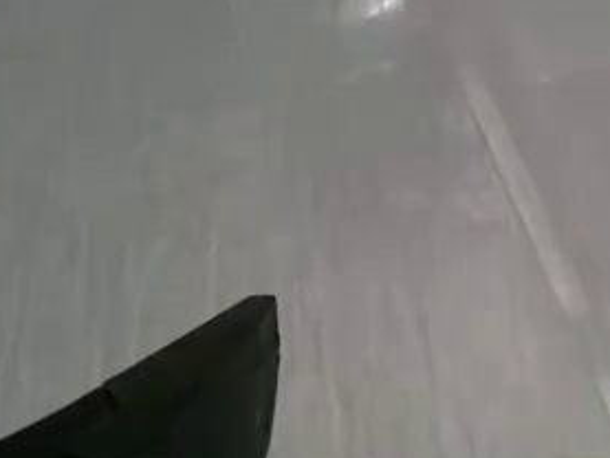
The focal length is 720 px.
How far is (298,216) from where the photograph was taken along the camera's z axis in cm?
22.5

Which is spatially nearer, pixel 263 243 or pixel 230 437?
pixel 230 437

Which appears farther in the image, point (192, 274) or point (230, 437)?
point (192, 274)

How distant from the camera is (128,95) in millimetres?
265

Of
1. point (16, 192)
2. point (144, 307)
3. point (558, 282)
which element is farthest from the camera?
point (16, 192)

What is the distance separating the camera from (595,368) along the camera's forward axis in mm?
182

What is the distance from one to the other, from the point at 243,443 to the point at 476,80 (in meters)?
0.18

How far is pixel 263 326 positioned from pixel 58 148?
0.18 m

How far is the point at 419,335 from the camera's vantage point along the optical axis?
0.647ft

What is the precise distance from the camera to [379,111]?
23.9 cm

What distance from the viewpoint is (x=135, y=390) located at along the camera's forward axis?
7.8 cm

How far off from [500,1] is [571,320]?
0.13 meters

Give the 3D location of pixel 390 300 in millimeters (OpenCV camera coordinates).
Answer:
(25, 20, 204)

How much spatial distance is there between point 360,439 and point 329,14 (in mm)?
156

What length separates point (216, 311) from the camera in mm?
215

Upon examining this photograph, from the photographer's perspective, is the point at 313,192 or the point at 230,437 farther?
the point at 313,192

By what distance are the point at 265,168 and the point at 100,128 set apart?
0.07 metres

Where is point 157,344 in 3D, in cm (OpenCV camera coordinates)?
(-4.2, 3.3, 21.4)

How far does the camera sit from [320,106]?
245mm

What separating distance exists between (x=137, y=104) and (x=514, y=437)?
0.559ft

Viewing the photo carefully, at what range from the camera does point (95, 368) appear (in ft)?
0.70

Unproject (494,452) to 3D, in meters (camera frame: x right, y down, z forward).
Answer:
(0.048, 0.056, 0.178)

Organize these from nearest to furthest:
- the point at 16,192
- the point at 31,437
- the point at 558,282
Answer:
the point at 31,437 → the point at 558,282 → the point at 16,192
